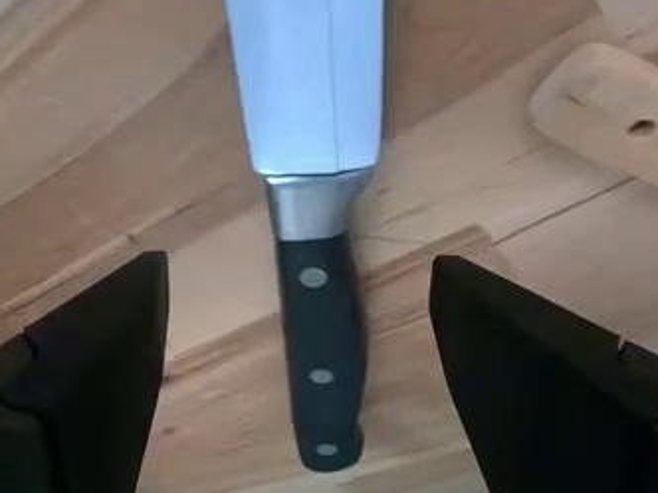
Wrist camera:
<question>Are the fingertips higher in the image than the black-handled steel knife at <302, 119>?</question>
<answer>Nope.</answer>
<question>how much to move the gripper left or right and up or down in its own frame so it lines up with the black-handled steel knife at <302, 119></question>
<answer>1 millimeter to the right, then 26 millimeters up.</answer>
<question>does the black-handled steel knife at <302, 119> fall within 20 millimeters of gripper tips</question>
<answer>Nope.</answer>
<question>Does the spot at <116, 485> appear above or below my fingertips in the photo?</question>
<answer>In the photo, the spot at <116, 485> is below the fingertips.</answer>
